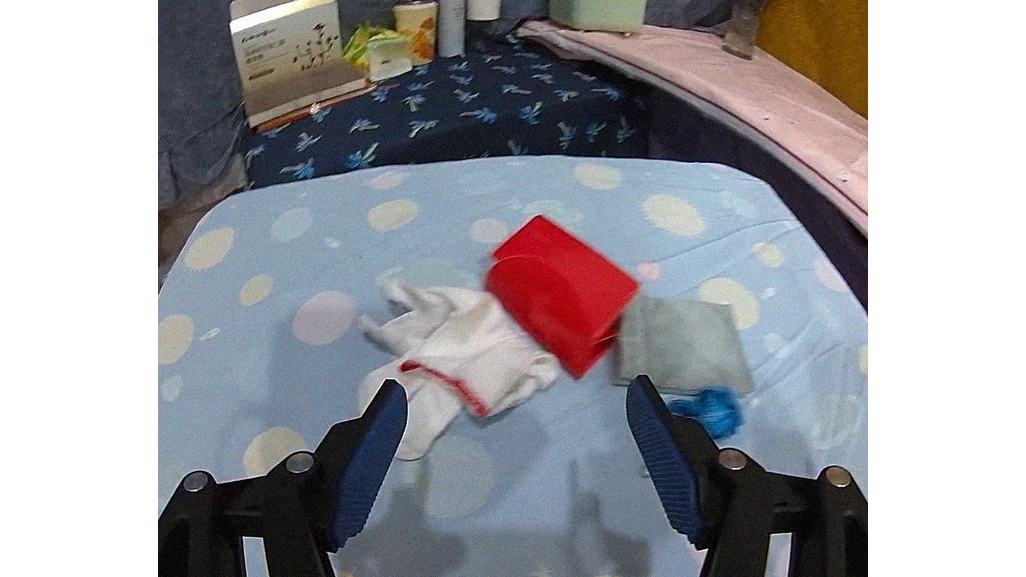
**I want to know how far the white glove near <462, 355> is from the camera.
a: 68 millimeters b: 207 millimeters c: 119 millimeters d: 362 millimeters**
b: 207 millimeters

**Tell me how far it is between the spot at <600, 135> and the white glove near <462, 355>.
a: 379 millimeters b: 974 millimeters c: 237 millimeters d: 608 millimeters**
d: 608 millimeters

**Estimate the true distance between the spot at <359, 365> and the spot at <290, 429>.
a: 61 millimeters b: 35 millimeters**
a: 61 millimeters

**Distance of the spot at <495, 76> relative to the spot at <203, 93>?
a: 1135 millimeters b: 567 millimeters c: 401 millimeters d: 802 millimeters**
b: 567 millimeters

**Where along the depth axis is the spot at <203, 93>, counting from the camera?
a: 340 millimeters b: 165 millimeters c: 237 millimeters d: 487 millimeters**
d: 487 millimeters

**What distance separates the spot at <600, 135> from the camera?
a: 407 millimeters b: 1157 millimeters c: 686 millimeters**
c: 686 millimeters

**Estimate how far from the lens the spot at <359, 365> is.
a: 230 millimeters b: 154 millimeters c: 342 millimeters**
a: 230 millimeters

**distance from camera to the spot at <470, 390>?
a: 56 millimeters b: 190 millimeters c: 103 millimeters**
b: 190 millimeters

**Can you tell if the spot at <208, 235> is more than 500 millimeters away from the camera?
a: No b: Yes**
a: No

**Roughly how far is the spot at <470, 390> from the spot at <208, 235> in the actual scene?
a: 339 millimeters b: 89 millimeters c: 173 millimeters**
a: 339 millimeters

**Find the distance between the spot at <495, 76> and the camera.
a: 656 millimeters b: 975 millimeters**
a: 656 millimeters

